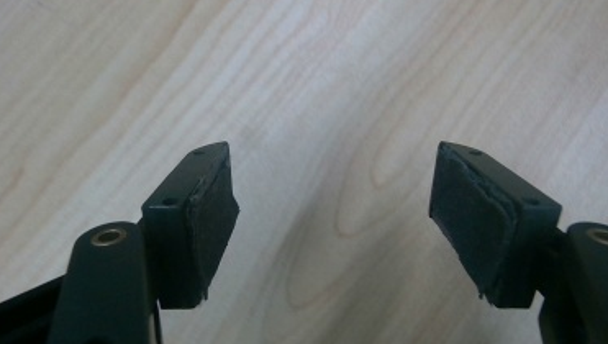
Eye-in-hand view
From where this photo was taken, how far away is pixel (415, 292)?
Options: 25.3 cm | 12.0 cm
12.0 cm
I'd like to know how much farther pixel (366, 45) is than pixel (454, 318) from where the camera is.
Options: 4.7 cm | 7.3 cm | 3.0 cm
3.0 cm
Let me check the distance from pixel (366, 45) to pixel (435, 184).
Options: 20.9 cm | 35.5 cm | 7.2 cm | 12.3 cm
7.2 cm
What's the length of the vector from pixel (415, 292) to pixel (79, 244)?
Options: 7.0 cm | 10.0 cm
10.0 cm
how about pixel (264, 136), is it farther than 9 cm from the camera
Options: Yes | No
Yes
